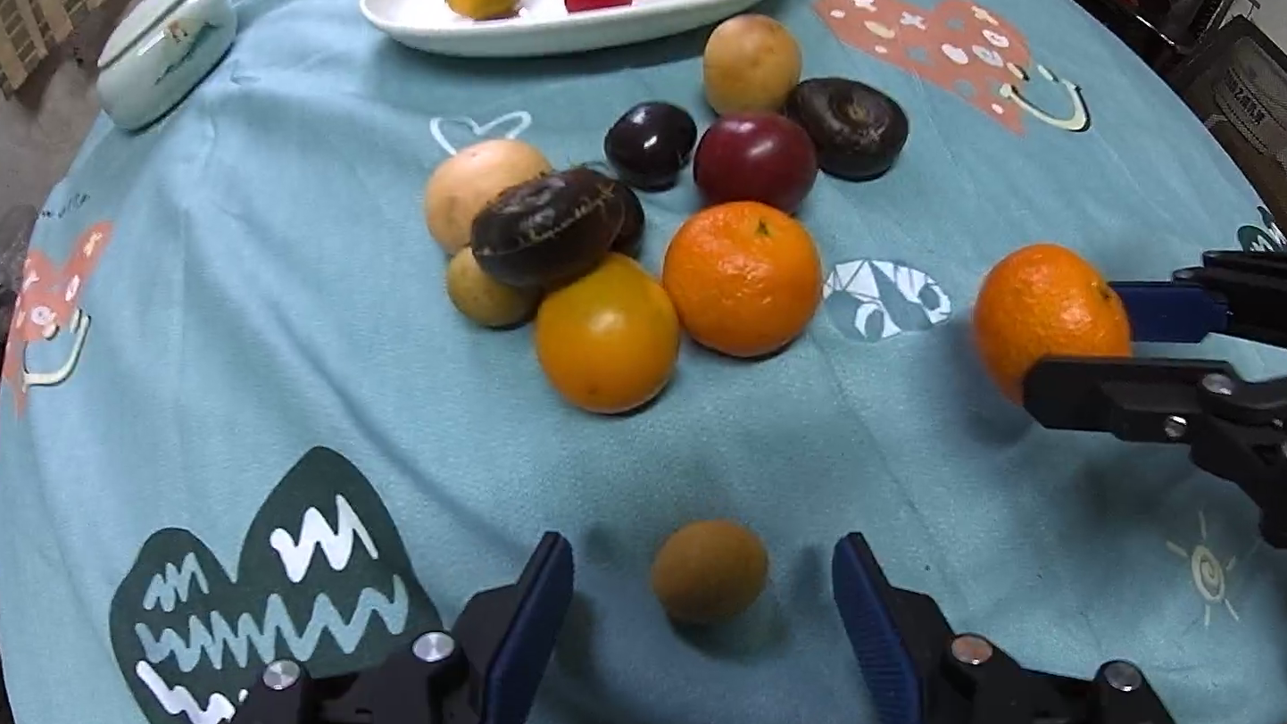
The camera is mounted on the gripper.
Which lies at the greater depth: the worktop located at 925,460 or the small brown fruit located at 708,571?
The worktop is the farther one.
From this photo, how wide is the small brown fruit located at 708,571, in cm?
About 3 cm, judging by the image.
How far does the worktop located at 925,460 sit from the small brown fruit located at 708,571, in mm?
It's about 75 mm.
